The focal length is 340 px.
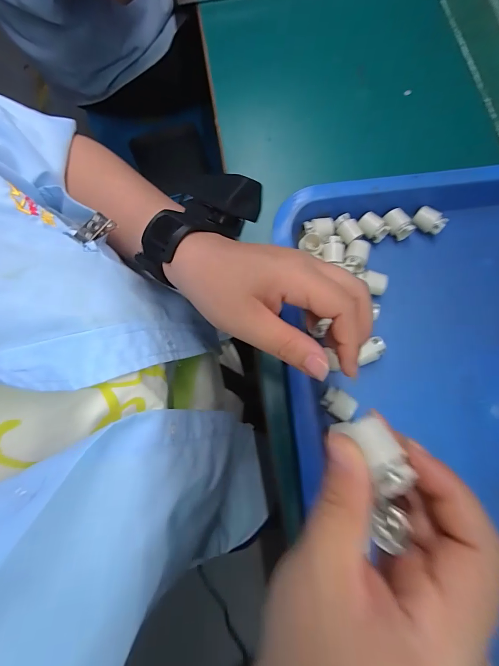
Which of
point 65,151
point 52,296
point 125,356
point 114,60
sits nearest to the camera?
point 52,296

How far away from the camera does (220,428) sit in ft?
1.11

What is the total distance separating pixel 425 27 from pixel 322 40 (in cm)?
14.1

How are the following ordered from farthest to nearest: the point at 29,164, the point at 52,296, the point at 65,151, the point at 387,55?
the point at 387,55 > the point at 65,151 > the point at 29,164 > the point at 52,296

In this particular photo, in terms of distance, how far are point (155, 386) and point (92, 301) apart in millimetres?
68

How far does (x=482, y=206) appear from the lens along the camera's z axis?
326mm

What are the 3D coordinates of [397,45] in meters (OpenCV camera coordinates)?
(0.216, -0.422, 0.429)

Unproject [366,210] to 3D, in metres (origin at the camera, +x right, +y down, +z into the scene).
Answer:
(0.115, -0.123, 0.315)

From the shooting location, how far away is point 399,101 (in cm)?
51.2

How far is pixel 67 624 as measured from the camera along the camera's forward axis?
17.9cm

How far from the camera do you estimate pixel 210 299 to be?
209 millimetres

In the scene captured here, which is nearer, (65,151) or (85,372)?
(85,372)

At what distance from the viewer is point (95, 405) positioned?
0.20 metres

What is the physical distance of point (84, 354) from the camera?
19.1 cm

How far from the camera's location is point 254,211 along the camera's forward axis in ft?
0.77

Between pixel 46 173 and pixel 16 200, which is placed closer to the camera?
pixel 16 200

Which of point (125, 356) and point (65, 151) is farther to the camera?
point (65, 151)

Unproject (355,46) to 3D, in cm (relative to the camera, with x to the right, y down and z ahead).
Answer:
(15.6, -42.4, 43.4)

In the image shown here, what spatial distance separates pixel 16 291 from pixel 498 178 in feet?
1.29

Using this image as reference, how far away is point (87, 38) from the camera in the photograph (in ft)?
1.55

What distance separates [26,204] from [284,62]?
48.0 cm

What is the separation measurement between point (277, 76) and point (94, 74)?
30.9 cm

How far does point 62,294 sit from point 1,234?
4.3 centimetres
